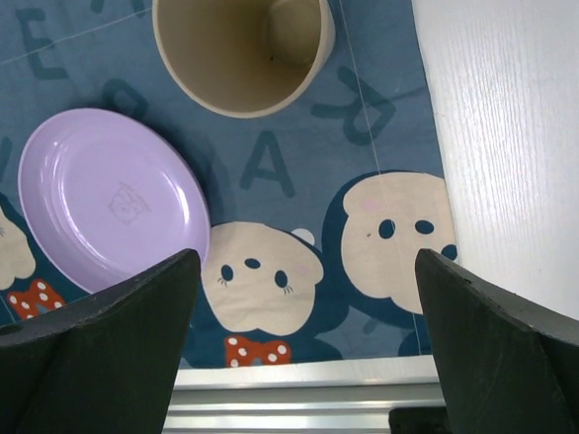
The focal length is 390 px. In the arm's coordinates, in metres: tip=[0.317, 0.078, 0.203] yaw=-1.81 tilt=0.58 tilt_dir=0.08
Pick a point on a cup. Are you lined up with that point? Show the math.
Cup: pixel (242, 34)
Spot straight below the gripper: (354, 155)
Error right in the image ≈ -0.076 m
Error up in the image ≈ 0.089 m
Image right, in the arm's axes = (cos(yaw), sin(yaw)) = (cos(-1.81), sin(-1.81)) = (-0.237, -0.972)
Image up, in the arm's axes = (-sin(yaw), cos(yaw)) = (0.972, -0.237)
Move = error right · image right + error up · image up = -0.076 · (-0.237, -0.972) + 0.089 · (0.972, -0.237) = (0.105, 0.053) m
New position = tip + move = (0.317, 0.078) + (0.105, 0.053) = (0.422, 0.131) m
Length of the move = √(0.105² + 0.053²) = 0.118 m
Lined up (within 0.02 m)? 0.118 ≥ 0.02, so no
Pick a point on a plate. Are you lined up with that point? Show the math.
Plate: pixel (104, 198)
Spot straight below the gripper: (354, 155)
Error right in the image ≈ -0.245 m
Error up in the image ≈ -0.057 m
Image right, in the arm's axes = (cos(yaw), sin(yaw)) = (cos(-1.81), sin(-1.81)) = (-0.237, -0.972)
Image up, in the arm's axes = (-sin(yaw), cos(yaw)) = (0.972, -0.237)
Move = error right · image right + error up · image up = -0.245 · (-0.237, -0.972) + (-0.057) · (0.972, -0.237) = (0.003, 0.252) m
New position = tip + move = (0.317, 0.078) + (0.003, 0.252) = (0.320, 0.330) m
Length of the move = √(0.003² + 0.252²) = 0.252 m
Lined up (within 0.02 m)? 0.252 ≥ 0.02, so no
